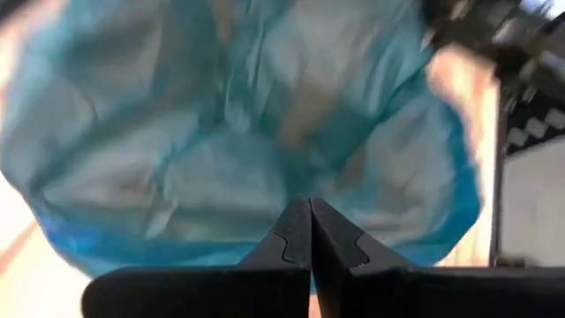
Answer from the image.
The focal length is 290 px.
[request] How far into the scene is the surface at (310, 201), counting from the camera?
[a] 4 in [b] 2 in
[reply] a
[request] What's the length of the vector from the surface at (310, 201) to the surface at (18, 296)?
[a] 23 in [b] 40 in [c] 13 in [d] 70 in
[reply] c
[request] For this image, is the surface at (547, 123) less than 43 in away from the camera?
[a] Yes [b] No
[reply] a
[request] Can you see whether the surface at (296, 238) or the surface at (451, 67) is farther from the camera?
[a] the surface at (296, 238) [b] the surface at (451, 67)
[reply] b
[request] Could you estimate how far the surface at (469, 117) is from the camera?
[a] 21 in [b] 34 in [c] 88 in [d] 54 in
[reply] a
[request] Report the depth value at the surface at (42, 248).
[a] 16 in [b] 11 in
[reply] b
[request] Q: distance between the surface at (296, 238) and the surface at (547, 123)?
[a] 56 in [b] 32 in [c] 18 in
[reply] b
